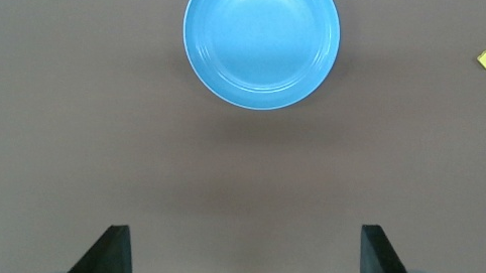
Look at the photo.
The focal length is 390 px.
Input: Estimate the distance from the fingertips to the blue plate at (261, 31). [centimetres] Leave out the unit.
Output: 36.9
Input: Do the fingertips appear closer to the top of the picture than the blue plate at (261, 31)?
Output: no
